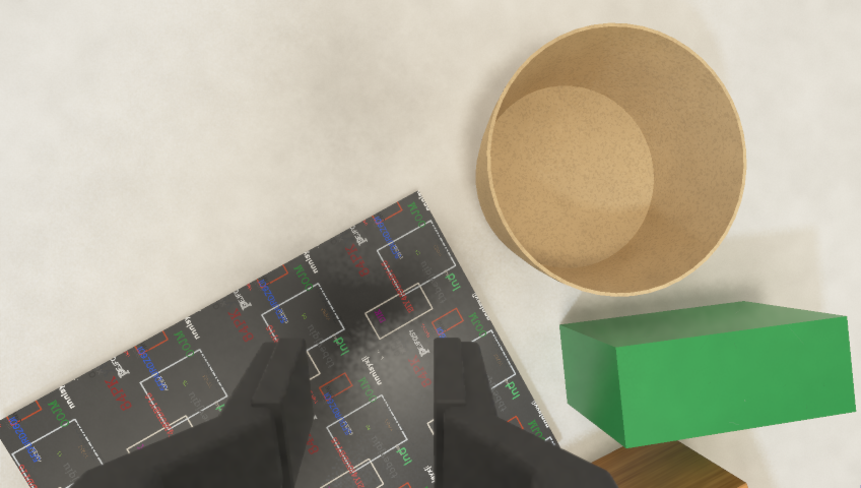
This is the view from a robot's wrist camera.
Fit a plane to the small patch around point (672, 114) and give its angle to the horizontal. 82°
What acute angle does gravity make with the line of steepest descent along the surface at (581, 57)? 8°
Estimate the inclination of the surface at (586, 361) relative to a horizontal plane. 90°
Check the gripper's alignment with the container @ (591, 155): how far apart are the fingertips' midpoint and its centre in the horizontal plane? 14cm
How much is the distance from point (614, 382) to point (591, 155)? 13cm
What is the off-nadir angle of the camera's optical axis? 7°
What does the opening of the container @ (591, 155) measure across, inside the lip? 12cm
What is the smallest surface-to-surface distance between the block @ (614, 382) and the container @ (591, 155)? 2cm
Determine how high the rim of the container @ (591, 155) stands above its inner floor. 7cm
